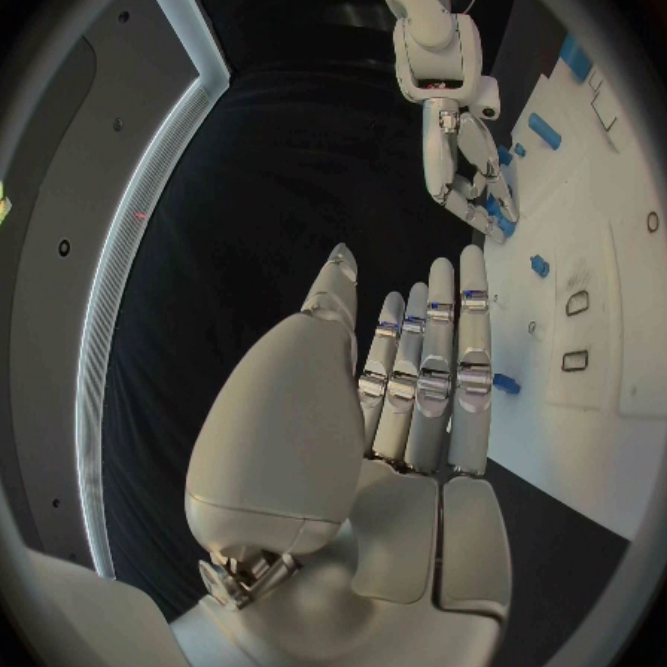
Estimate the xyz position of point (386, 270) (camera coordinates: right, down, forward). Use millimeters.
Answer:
(174, -167, 645)

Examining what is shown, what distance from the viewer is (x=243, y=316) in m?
0.725

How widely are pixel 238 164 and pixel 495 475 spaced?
46.82 inches

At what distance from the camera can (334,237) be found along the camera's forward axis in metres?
0.675

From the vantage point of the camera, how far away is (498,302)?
0.217m

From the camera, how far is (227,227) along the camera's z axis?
0.775 m

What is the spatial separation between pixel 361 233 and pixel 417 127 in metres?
0.554

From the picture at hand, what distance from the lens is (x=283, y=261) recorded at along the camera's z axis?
0.700 metres

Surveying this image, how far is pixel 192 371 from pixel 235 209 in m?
0.609

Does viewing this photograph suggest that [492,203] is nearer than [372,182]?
Yes

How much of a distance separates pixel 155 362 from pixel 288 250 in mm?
868

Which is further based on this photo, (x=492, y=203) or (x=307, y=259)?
(x=307, y=259)

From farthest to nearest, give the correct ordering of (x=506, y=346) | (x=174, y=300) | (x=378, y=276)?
(x=174, y=300) → (x=378, y=276) → (x=506, y=346)

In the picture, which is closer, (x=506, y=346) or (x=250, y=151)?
(x=506, y=346)

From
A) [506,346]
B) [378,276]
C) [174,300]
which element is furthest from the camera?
[174,300]

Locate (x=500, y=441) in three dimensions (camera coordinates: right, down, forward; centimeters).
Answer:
(16.8, 8.6, 15.0)

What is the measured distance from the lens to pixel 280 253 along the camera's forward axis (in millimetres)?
704

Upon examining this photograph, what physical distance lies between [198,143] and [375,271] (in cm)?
138.6

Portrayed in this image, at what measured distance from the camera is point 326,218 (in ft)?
2.244

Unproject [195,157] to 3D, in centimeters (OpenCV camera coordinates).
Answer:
(-88.2, -91.8, 93.4)

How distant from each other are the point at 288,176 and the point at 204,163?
0.661m

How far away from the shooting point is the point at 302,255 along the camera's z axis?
687mm

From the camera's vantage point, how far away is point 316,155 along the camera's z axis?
0.715m
